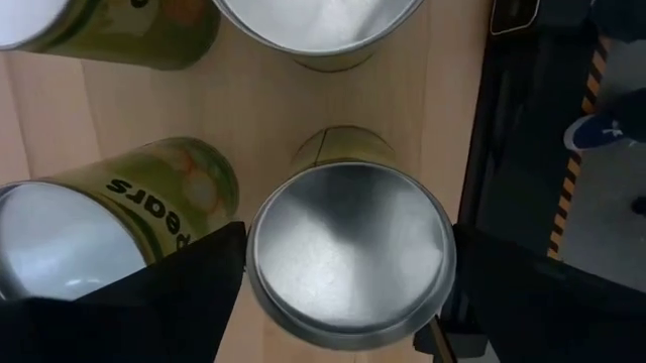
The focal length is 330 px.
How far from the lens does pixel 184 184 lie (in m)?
0.148

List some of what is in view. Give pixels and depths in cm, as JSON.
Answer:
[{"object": "white-topped can", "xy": [347, 251], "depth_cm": 10.6}]

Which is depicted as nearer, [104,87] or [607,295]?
[607,295]

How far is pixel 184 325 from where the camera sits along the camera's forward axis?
2.66 inches

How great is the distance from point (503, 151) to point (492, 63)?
61 mm

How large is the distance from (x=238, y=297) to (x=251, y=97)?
175mm

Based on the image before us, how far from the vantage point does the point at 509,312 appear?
7.9cm

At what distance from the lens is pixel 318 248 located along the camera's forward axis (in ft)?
0.347

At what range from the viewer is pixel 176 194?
0.453ft

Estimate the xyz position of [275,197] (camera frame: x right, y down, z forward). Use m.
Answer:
(-0.016, 0.004, 0.103)

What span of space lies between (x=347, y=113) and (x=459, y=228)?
109 millimetres

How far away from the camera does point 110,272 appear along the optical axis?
0.374ft

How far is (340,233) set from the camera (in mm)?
105

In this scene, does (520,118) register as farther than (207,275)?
Yes

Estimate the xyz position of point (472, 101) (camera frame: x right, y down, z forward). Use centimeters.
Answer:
(10.1, -5.7, 22.2)

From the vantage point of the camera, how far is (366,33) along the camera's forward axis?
9.0 centimetres

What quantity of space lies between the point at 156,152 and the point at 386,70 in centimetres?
12.9

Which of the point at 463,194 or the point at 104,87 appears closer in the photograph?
the point at 104,87
